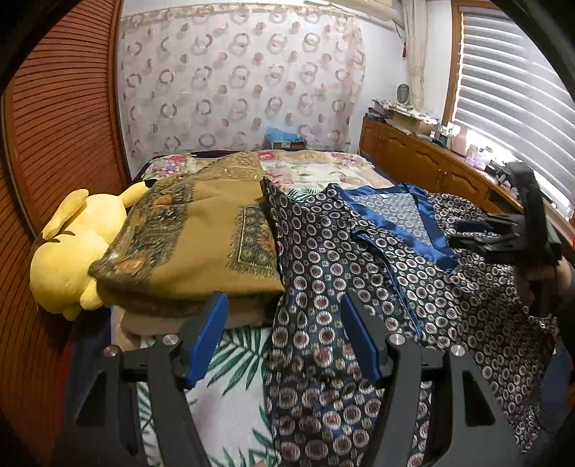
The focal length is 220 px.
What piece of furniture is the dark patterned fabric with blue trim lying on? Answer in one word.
Bed
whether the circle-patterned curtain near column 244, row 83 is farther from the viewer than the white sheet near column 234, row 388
Yes.
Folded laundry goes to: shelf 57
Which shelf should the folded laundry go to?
Shelf 57
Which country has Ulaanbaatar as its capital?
Mongolia
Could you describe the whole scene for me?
A bedroom has a dark patterned cloth with blue trim spread over a bed, next to a mustard-gold patterned bundle and a yellow plush toy. Behind it are a pale curtain with circles and a wooden cabinet with assorted items on top, near a window with blinds. Dark gripper fingers reach in from the bottom edge, and another dark gripper is at the right.
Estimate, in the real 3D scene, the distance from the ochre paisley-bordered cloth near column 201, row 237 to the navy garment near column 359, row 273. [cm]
16.8 cm.
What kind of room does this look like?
A bedroom
